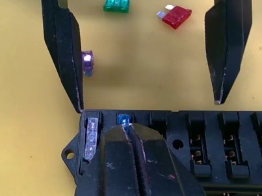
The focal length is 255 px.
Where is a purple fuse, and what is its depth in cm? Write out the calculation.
Pixel: (87, 62)
Endpoints: (88, 50), (88, 76)
Size in pixels = 76 − 50 = 26 px
Physical size ≈ 1.7 cm
Depth = focal length × physical size / size in pixels = 255 × 1.7 / 26 = 16.7 cm
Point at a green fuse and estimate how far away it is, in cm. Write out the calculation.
Pixel: (115, 3)
Endpoints: (105, 2), (129, 4)
Size in pixels = √((129 − 105)² + (4 − 2)²) = 24 px
Physical size ≈ 1.8 cm
Depth = focal length × physical size / size in pixels = 255 × 1.8 / 24 = 19.1 cm
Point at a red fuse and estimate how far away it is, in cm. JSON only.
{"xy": [176, 17], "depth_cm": 17.9}
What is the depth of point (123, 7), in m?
0.186
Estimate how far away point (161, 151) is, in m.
0.073
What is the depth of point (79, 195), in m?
0.063
